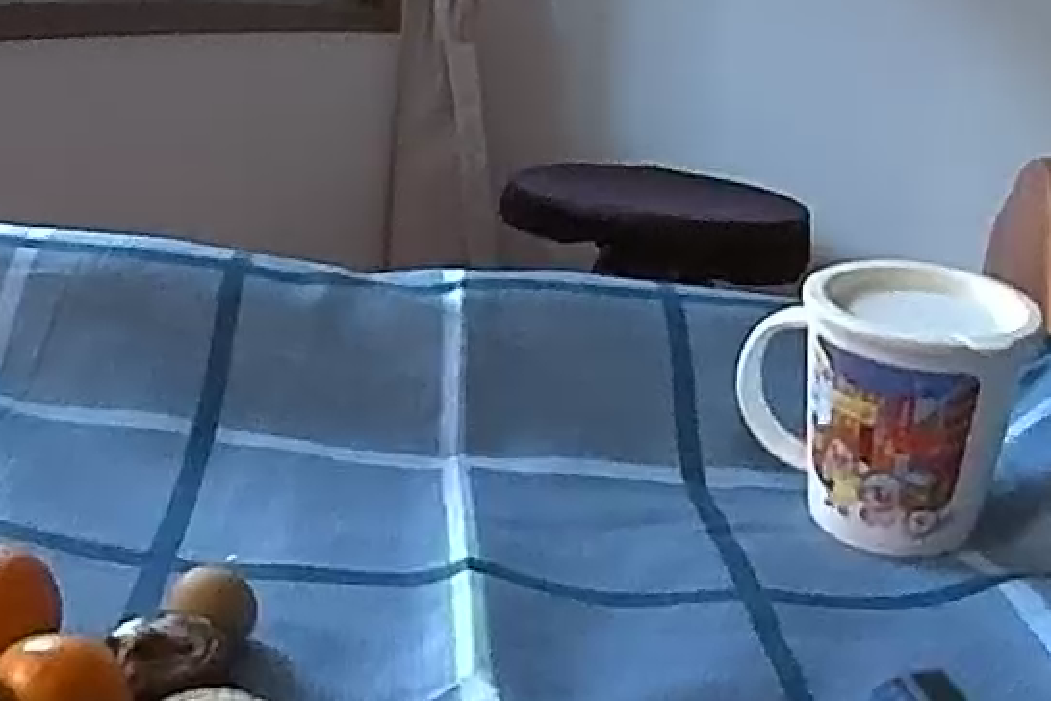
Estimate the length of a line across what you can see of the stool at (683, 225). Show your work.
True size ≈ 59.6 cm
Edge pixels: (500, 205), (808, 240)
Apparent size = sqrt((808 - 500)^2 + (240 - 205)^2) = 310 px
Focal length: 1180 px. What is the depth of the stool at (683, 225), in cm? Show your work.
Distance from the camera = focal length * true size / apparent size = 1180 * 59.6 / 310 = 226.9 cm
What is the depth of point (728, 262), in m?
2.121
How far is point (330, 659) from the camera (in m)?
0.339
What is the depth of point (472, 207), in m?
2.633
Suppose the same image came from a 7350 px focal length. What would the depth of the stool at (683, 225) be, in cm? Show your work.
Distance from the camera = focal length * true size / apparent size = 7350 * 59.6 / 310 = 1413.1 cm
